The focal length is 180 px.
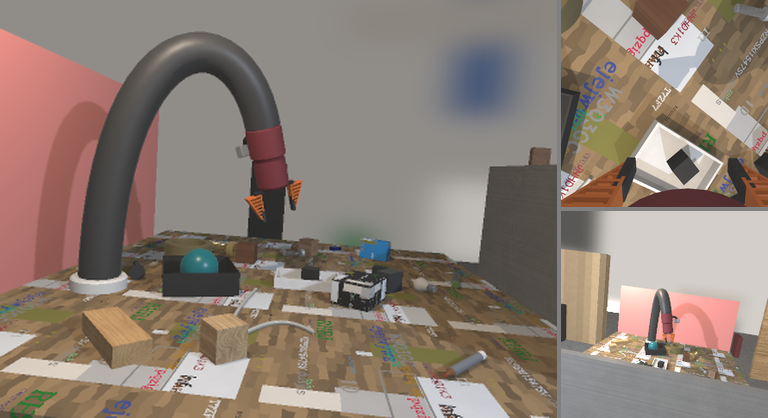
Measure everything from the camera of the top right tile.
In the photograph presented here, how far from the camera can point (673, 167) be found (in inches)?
9.30

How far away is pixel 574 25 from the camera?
209mm

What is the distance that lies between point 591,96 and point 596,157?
0.08 metres

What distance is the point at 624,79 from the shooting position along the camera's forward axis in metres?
0.23

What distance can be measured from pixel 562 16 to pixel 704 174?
0.28 metres

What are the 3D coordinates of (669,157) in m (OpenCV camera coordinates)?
(0.007, 0.080, 0.260)

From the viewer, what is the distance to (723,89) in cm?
27.1

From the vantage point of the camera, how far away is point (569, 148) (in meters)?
0.23

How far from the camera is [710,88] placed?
265 mm

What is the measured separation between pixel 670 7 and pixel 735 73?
14.5 centimetres

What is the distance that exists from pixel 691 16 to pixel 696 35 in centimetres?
2.6

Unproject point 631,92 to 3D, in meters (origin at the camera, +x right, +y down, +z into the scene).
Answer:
(-0.044, -0.015, 0.236)

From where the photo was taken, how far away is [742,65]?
27.4 centimetres

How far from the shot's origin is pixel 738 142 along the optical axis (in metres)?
0.29

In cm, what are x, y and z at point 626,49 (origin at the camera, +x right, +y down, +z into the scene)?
(-4.9, -6.9, 22.7)

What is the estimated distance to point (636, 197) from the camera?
25.8 cm

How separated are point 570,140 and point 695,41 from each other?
21.2cm

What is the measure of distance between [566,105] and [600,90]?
0.04 m
